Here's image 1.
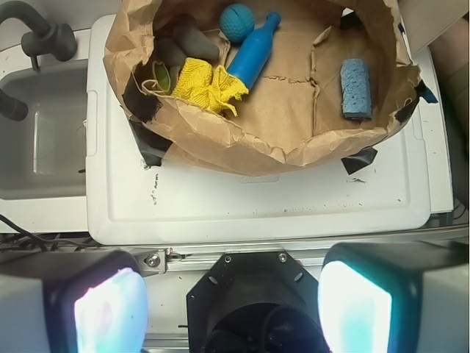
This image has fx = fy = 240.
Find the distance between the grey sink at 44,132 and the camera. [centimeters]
38 centimetres.
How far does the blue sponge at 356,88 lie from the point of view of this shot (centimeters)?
26 centimetres.
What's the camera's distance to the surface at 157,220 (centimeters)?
28 centimetres.
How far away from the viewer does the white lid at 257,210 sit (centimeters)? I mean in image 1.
28 centimetres.
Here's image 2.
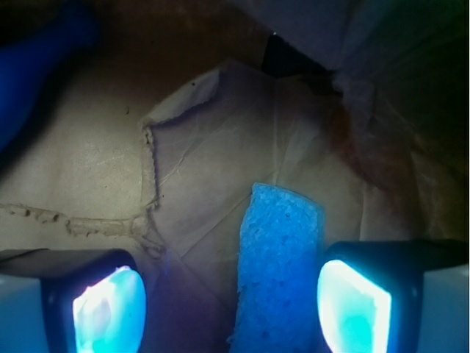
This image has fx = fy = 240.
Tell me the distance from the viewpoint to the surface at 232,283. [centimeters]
9 centimetres.
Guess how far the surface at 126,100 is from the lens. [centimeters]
9 centimetres.
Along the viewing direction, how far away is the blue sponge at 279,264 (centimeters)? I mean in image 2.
8 centimetres.
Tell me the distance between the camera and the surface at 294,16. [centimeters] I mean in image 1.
28 centimetres.
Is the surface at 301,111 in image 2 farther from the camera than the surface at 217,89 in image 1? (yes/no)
No.
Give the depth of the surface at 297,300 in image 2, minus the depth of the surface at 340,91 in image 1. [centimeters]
-20 centimetres.
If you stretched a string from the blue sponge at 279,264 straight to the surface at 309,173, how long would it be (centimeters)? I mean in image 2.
4 centimetres.
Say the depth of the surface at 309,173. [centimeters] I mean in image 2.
9 centimetres.
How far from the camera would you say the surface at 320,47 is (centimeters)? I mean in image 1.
27 centimetres.
